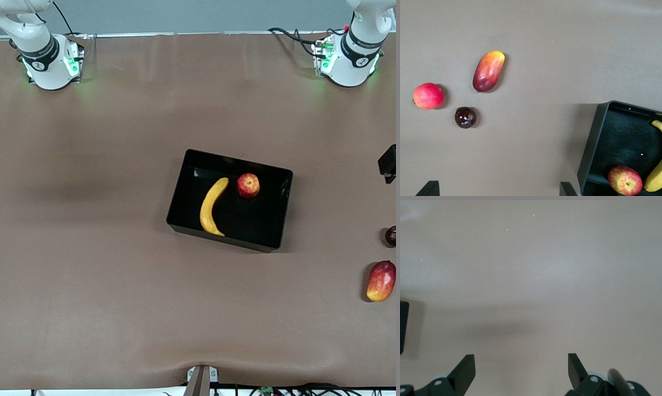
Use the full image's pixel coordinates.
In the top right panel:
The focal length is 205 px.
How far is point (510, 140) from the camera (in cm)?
59.6
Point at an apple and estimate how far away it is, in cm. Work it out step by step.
Pixel: (626, 180)
Edges: (619, 192), (631, 168)
Size in pixels = √((631 − 619)² + (192 − 168)²) = 27 px
Actual size ≈ 6.8 cm
Depth = focal length × actual size ÷ size in pixels = 205 × 6.8 ÷ 27 = 51.6 cm
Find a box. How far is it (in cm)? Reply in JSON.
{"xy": [594, 145], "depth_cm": 48.3}
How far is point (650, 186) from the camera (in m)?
0.529
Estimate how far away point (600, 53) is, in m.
0.544
